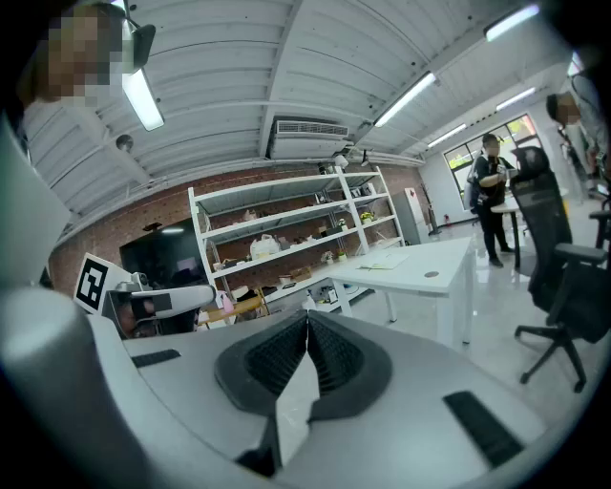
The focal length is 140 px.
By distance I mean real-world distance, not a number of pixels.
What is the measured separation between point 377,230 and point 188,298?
3.406 metres

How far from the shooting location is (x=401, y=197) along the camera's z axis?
9.430ft

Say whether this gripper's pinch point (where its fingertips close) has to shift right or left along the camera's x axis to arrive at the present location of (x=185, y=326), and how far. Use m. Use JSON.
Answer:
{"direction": "left", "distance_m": 0.163}

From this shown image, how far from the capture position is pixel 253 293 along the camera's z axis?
1.595 meters

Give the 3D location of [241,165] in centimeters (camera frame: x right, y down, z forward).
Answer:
(-106.0, -122.0, 206.5)

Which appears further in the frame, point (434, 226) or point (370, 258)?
point (434, 226)

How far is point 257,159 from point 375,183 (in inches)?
110.21

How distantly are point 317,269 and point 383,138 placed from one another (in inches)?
137.40

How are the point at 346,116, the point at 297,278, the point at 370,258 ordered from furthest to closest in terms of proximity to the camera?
the point at 346,116
the point at 297,278
the point at 370,258

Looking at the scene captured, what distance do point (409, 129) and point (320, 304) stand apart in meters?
4.324

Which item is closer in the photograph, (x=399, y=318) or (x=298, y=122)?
(x=399, y=318)

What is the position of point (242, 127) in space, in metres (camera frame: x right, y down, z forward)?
(-0.941, -1.657, 1.679)

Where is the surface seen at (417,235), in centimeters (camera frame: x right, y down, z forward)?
(248.7, -12.4, 276.2)

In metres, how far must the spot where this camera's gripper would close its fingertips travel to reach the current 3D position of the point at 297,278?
1.657

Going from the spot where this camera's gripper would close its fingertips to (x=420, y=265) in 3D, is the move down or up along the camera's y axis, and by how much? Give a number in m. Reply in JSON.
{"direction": "down", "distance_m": 0.067}

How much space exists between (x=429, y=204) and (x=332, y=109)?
14.789 ft

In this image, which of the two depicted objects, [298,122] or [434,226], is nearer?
[298,122]

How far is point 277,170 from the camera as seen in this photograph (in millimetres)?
2400

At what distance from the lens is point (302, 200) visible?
2.463 m

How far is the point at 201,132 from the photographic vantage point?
1441 mm

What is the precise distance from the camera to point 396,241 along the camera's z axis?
230.1 cm

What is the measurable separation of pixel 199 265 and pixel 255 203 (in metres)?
1.201

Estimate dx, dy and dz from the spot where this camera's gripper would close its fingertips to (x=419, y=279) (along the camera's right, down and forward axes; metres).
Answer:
(0.444, 0.096, 0.358)

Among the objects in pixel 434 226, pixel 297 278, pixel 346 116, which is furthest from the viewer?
pixel 434 226

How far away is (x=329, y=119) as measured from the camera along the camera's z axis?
2038 mm

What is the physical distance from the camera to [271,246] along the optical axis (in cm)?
165.2

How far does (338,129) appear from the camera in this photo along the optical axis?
202.8 centimetres
